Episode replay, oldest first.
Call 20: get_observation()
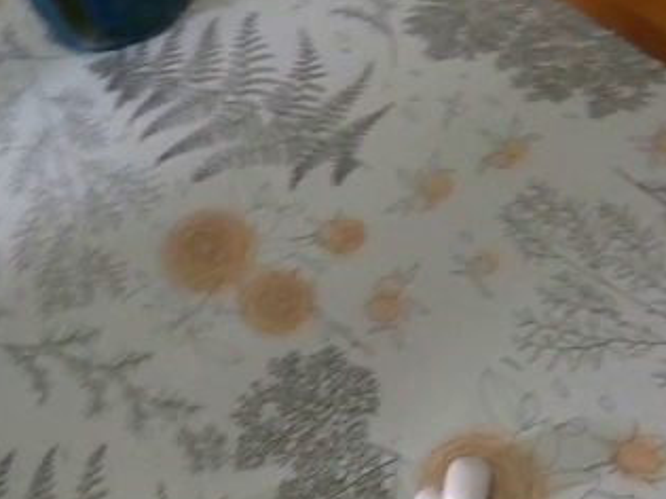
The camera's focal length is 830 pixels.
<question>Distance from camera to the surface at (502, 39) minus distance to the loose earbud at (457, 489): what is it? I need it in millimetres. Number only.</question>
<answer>120</answer>
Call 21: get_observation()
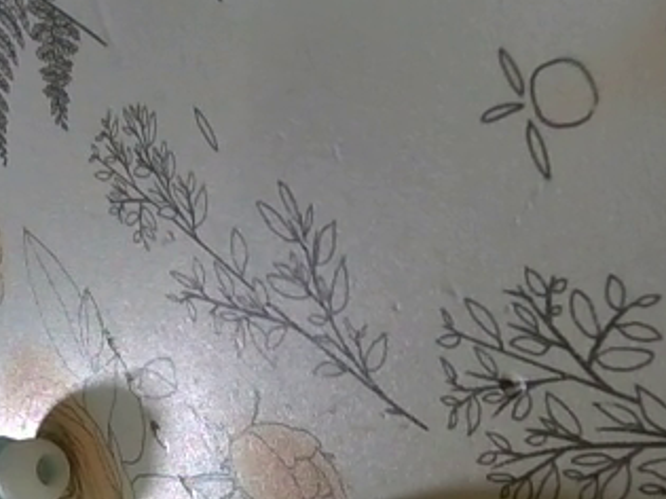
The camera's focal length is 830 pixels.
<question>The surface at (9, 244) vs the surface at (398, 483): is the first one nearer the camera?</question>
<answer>No.</answer>
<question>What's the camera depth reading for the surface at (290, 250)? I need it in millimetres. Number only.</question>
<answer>93</answer>
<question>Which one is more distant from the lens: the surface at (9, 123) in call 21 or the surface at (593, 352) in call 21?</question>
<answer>surface at (9, 123) in call 21</answer>
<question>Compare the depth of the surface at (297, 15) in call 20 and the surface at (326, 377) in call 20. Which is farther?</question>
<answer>surface at (297, 15) in call 20</answer>
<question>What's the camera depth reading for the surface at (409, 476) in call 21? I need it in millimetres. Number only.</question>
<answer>88</answer>
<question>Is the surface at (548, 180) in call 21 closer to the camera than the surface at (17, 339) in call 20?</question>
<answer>Yes.</answer>
